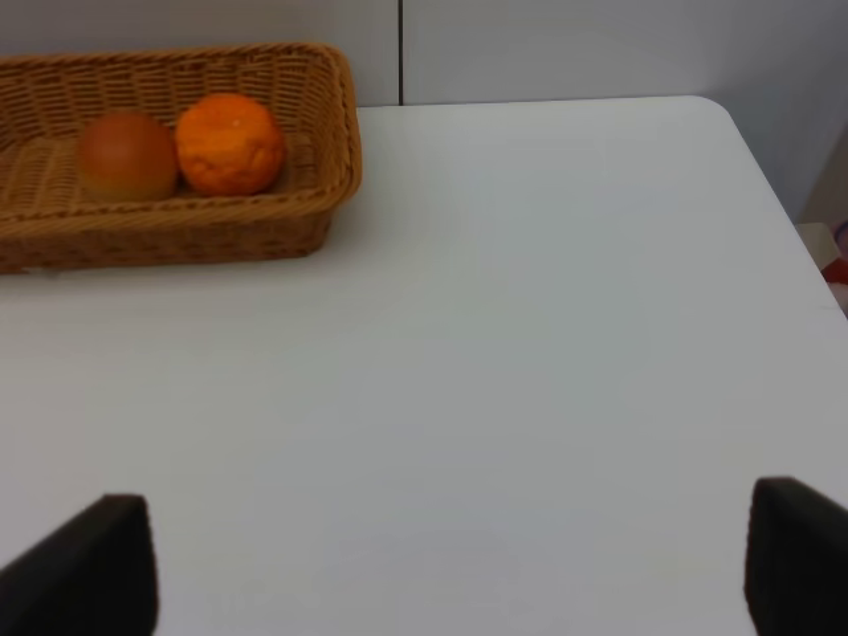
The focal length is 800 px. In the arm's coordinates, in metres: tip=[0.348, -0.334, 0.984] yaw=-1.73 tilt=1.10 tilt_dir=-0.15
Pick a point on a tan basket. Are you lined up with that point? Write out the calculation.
Tan basket: pixel (174, 225)
Where the gripper would land if lowered vertically: below the image
Gap right in the image ~ -0.152 m
Gap up in the image ~ 0.296 m
Image right, in the arm's axes = (cos(yaw), sin(yaw)) = (cos(-1.73), sin(-1.73)) = (-0.159, -0.987)
Image up, in the arm's axes = (-sin(yaw), cos(yaw)) = (0.987, -0.159)
Move = gap right * image right + gap up * image up = -0.152 * (-0.159, -0.987) + 0.296 * (0.987, -0.159) = (0.316, 0.103) m
New position = tip + move = (0.348, -0.334) + (0.316, 0.103) = (0.664, -0.231) m
Distance to move = sqrt(0.316**2 + 0.103**2) = 0.332 m
Lined up (within 0.02 m)? 0.332 >= 0.02, so no
